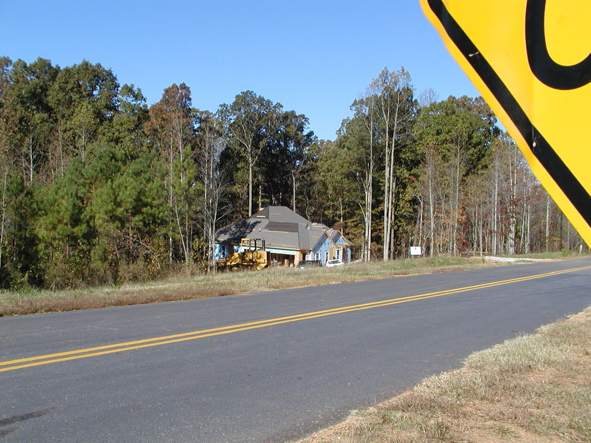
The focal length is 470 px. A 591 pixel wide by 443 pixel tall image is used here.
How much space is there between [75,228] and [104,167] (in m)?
3.75

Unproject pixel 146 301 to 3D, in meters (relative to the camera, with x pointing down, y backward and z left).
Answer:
(2.16, -12.62, 4.02)

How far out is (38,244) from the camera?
20438 mm

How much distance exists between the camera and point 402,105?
4194cm

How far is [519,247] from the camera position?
178 ft

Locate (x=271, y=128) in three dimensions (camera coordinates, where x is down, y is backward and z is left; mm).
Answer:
(-10503, -52875, 2693)

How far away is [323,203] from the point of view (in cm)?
5856

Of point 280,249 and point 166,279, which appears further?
point 280,249

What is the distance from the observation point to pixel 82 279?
21.4m

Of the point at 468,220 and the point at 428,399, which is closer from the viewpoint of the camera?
the point at 428,399

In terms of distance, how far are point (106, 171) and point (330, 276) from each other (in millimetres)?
12608

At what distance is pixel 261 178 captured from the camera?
172ft

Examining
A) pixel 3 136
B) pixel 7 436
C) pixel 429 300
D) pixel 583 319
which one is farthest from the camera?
pixel 3 136

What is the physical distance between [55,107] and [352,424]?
45.1 meters

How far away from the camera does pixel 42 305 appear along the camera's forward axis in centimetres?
1097

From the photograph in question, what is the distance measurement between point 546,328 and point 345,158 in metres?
39.8

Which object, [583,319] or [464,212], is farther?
[464,212]

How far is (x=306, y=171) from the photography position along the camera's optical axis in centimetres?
5853

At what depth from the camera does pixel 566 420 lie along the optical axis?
4.44 m

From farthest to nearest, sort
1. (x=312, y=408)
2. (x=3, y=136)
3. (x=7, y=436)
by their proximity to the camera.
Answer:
1. (x=3, y=136)
2. (x=312, y=408)
3. (x=7, y=436)

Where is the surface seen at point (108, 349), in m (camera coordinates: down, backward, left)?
(1.98, -7.22, 2.89)

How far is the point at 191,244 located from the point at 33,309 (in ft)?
60.6

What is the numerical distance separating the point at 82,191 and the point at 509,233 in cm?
4320
